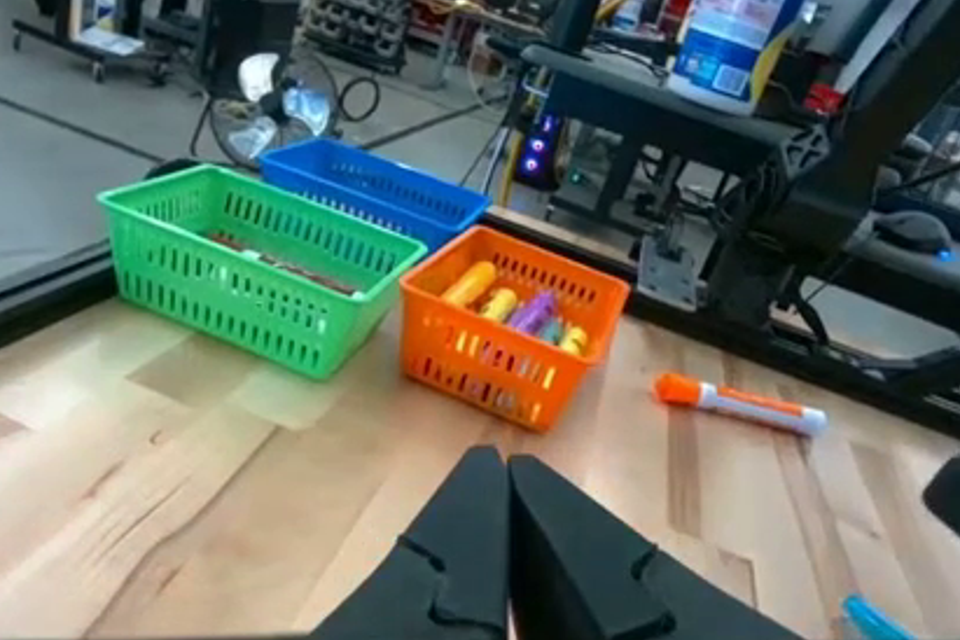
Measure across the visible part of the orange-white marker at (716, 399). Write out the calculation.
True size ~ 12.1 cm
Opposite edges: (654, 385), (825, 424)
Size in pixels = sqrt((825 - 654)**2 + (424 - 385)**2) = 175 px
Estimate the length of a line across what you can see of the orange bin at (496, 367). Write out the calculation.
True size ~ 10.5 cm
Opposite edges: (402, 285), (595, 362)
Size in pixels = sqrt((595 - 402)**2 + (362 - 285)**2) = 208 px
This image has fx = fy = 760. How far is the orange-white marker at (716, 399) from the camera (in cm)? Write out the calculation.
Distance from the camera = focal length * true size / size in pixels = 760 * 12.1 / 175 = 52.5 cm
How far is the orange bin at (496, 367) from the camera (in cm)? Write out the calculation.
Distance from the camera = focal length * true size / size in pixels = 760 * 10.5 / 208 = 38.4 cm
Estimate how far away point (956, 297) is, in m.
0.852
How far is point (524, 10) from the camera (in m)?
4.886
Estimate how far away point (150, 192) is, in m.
0.416
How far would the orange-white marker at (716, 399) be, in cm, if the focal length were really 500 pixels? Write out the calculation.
Distance from the camera = focal length * true size / size in pixels = 500 * 12.1 / 175 = 34.6 cm
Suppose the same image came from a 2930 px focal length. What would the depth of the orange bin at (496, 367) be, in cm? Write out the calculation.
Distance from the camera = focal length * true size / size in pixels = 2930 * 10.5 / 208 = 147.9 cm
